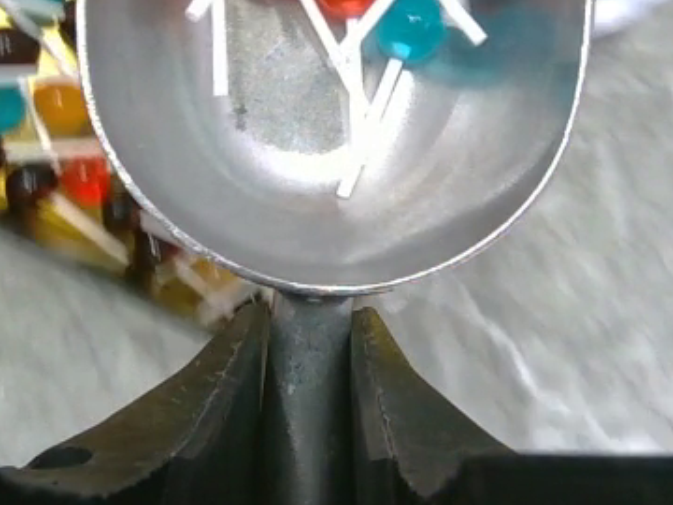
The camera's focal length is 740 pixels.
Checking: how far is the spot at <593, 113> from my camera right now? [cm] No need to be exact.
27 centimeters
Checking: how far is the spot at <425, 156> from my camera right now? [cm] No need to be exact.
13 centimeters
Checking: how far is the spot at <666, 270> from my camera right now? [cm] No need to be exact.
29 centimeters
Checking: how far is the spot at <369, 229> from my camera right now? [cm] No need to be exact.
12 centimeters
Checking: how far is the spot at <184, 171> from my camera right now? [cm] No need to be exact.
11 centimeters
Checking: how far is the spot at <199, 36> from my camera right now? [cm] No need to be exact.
12 centimeters
